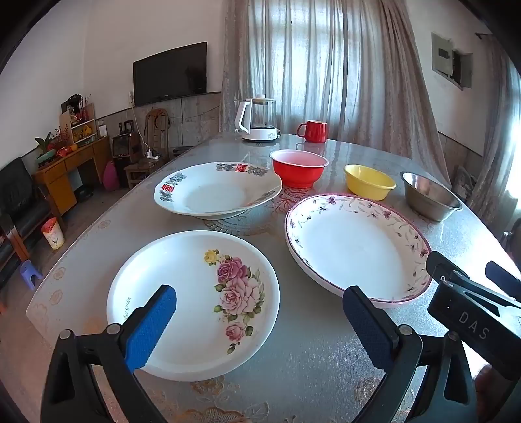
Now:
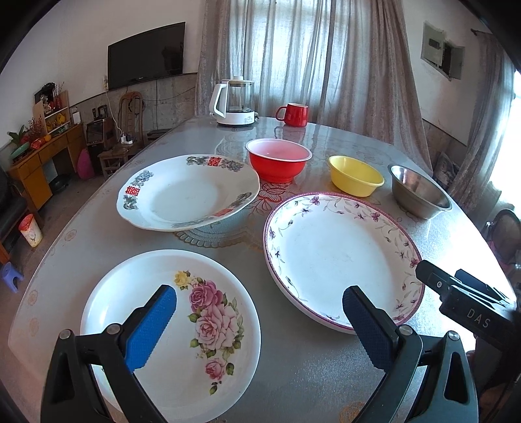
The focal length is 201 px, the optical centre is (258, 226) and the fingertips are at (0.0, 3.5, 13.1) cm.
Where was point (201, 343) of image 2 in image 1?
[224, 309]
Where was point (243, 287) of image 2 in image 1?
[267, 260]
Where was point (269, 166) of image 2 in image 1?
[291, 172]
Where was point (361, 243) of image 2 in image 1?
[374, 237]
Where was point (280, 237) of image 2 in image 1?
[299, 228]
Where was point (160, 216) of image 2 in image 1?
[192, 209]
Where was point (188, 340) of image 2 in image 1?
[212, 306]
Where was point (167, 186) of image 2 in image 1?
[198, 188]
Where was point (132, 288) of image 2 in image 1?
[162, 265]
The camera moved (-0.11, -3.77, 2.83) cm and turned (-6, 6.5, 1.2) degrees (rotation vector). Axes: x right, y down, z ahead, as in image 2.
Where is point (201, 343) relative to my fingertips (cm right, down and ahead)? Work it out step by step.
In image 1: (224, 309)
Lens distortion: too large to triangulate
Estimated depth ≈ 13.5 cm
Right of the camera ≈ -4.6 cm
Down from the camera ≈ 9.3 cm
From the fingertips = (right, down, depth) - fingertips = (-4.6, 9.3, 13.5) - (0.0, 3.5, 13.1) = (-4.6, 5.8, 0.4) cm
Is that point where the fingertips would close? no
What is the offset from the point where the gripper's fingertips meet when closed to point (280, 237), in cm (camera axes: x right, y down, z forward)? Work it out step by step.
In image 1: (299, 228)
Lens distortion: small
Without the rotation = (299, 228) rotated by (6, -6.5, -1.2) degrees = (276, 206)
Disparity in y = 206 - 237 = -31 px
Pixels from centre = 206 - 226 = -20 px
Depth = (focal length × move down - pixels from centre × move ahead) / disparity = (201 × (-3.77) - (-20) × 2.83) / (-31) = (-757.77 - (-56.6)) / (-31) = -701.17 / (-31) = 22.6 cm
Right of the camera = (x - centre x) × depth / focal length = (280 - 258) × 22.6 / 201 = 2.5 cm
Down from the camera = (y - centre y) × depth / focal length = (237 - 226) × 22.6 / 201 = 1.2 cm
From the fingertips = (right, down, depth) - fingertips = (2.5, 1.2, 22.6) - (0.0, 3.5, 13.1) = (2.5, -2.3, 9.5) cm
Is that point where the fingertips would close? no
